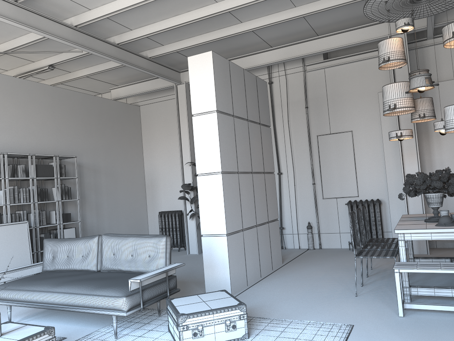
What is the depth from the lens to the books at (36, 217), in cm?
708.4
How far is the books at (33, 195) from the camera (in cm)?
702.4
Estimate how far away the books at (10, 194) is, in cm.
654.4
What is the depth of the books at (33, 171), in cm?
693.8
